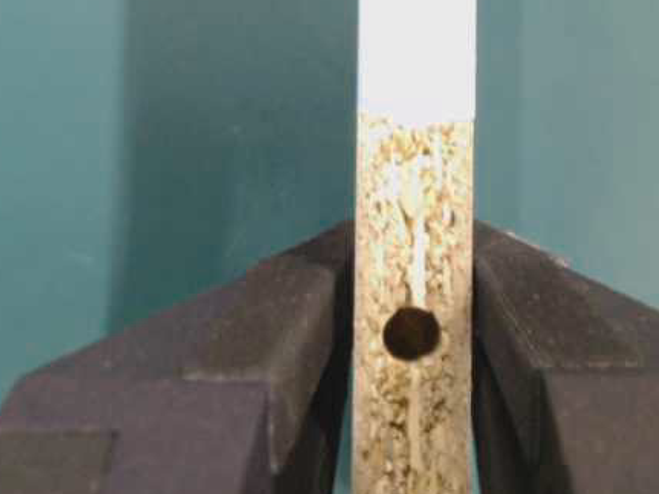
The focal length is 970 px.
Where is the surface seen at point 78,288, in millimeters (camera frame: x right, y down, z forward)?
(-41, 7, 160)

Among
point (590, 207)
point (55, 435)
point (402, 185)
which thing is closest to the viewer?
point (55, 435)

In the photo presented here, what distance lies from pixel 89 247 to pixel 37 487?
93 mm

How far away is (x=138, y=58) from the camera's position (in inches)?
6.27

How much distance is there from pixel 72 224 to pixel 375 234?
0.06 m

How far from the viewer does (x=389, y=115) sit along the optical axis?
13.2 cm

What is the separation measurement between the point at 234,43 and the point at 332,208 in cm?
3.1

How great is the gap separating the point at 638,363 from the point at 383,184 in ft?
0.18

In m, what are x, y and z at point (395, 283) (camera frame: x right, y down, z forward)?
(0.009, 0.005, 0.133)

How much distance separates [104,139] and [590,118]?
0.261 feet

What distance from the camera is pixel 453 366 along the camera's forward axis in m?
0.13

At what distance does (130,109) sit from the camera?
159 mm

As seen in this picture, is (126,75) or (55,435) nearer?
(55,435)

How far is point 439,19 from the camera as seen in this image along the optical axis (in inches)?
5.17

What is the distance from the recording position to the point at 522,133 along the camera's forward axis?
0.16 metres

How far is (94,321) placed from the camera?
0.525ft

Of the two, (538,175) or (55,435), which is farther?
(538,175)

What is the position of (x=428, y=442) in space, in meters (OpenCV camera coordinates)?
(0.014, 0.027, 0.133)

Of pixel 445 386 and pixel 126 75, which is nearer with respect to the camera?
pixel 445 386

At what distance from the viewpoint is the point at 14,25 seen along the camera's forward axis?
0.16 m

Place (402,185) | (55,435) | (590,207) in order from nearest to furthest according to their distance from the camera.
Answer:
(55,435) → (402,185) → (590,207)

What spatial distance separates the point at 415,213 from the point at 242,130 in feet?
0.13

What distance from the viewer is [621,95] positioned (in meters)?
0.16
